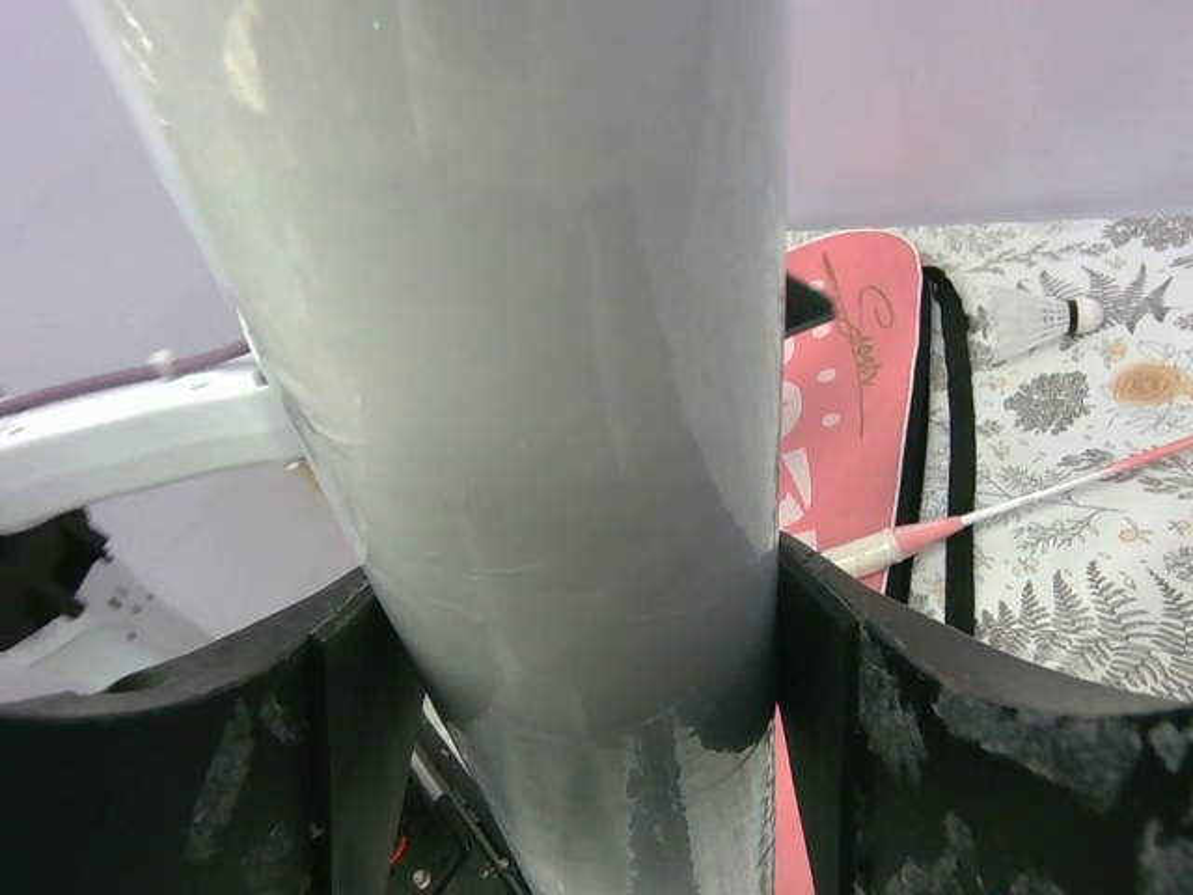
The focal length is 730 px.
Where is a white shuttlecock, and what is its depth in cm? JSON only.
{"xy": [1029, 321], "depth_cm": 59.7}
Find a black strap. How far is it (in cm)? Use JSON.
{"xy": [955, 325], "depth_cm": 63.2}
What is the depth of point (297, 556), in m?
0.838
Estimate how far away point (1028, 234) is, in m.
0.666
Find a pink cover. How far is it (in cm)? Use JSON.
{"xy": [850, 368], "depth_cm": 66.2}
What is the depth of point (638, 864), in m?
0.123
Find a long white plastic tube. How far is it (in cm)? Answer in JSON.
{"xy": [487, 222], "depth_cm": 6.0}
